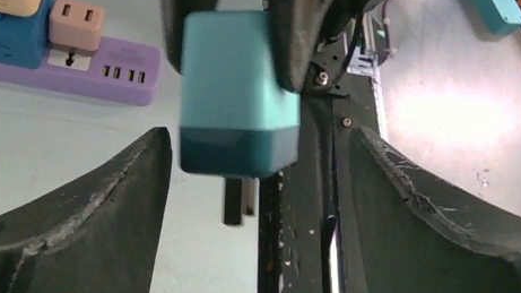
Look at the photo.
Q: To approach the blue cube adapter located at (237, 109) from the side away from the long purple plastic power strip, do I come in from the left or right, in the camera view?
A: right
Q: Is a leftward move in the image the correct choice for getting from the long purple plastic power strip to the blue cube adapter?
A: no
